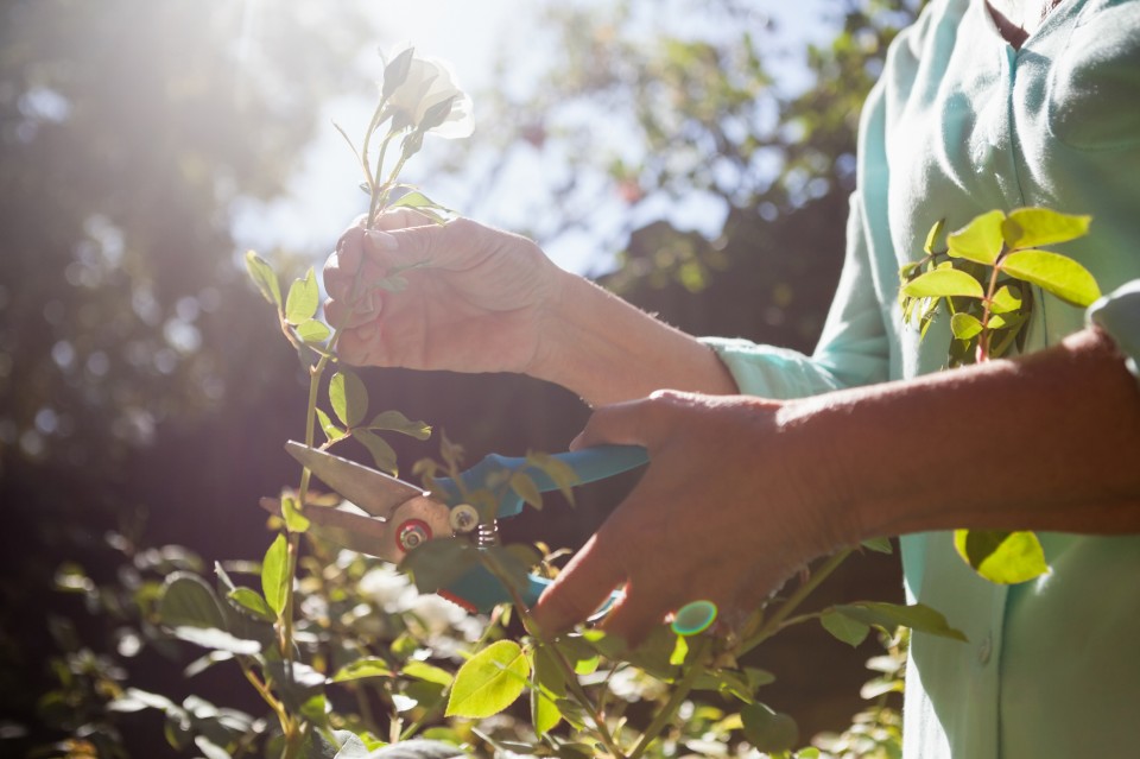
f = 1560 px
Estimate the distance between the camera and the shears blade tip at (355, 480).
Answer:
28.4 inches
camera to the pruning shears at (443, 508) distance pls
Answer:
28.1 inches
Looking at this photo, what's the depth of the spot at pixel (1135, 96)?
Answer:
26.3 inches
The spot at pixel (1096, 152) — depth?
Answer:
27.2 inches
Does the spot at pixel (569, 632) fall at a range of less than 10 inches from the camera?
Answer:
No
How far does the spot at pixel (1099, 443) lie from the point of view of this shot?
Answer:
22.1 inches
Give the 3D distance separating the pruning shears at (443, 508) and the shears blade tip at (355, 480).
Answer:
1.7 inches
